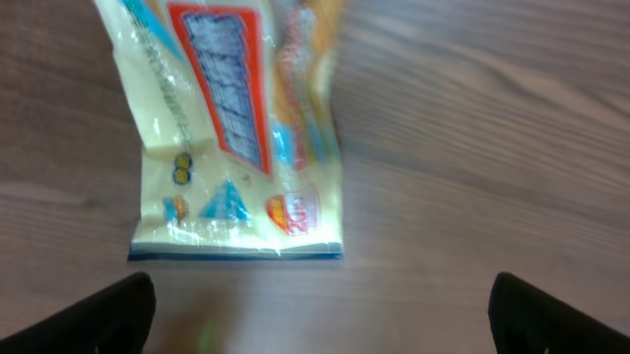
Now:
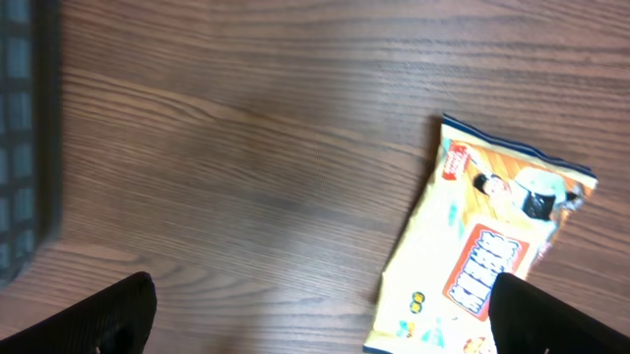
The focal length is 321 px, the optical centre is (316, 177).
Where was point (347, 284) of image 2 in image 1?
[368, 236]
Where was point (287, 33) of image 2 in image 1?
out of view
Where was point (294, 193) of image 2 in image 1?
hidden
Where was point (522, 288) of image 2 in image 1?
on the gripper
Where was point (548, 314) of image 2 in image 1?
on the gripper
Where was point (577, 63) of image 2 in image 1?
out of view
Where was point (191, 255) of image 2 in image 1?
hidden
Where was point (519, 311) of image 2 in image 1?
on the gripper
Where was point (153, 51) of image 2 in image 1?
out of view
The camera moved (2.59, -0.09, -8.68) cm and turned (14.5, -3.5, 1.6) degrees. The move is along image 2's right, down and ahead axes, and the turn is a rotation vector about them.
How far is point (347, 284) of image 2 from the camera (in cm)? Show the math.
Match in image 1: (368, 236)
Lens distortion: small
Without the rotation = (368, 236) rotated by (-14.5, 3.5, -1.6) degrees = (397, 326)
Shift in x = 397 - 347 = 50 px
Pixels from centre = 397 - 316 = 81 px
Depth = (focal length * move right - pixels from centre * move ahead) / shift = (321 * 2.59 - 81 * (-8.68)) / 50 = (831.39 - (-703.08)) / 50 = 1534.47 / 50 = 30.7 cm
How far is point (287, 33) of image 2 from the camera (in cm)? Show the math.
Match in image 1: out of view, so can't triangulate
Depth by eye ~ 25.4 cm
